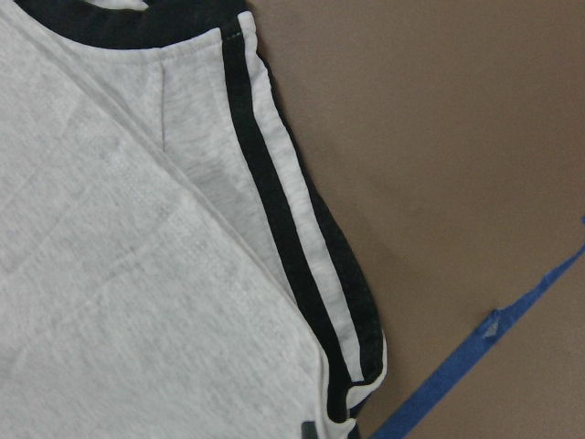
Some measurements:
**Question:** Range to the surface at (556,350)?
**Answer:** 17.3 centimetres

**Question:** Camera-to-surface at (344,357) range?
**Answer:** 17.7 centimetres

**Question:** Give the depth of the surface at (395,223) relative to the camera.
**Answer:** 18.4 centimetres

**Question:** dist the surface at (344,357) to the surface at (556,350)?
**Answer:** 8.7 centimetres

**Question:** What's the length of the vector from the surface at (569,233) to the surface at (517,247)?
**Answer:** 2.2 centimetres

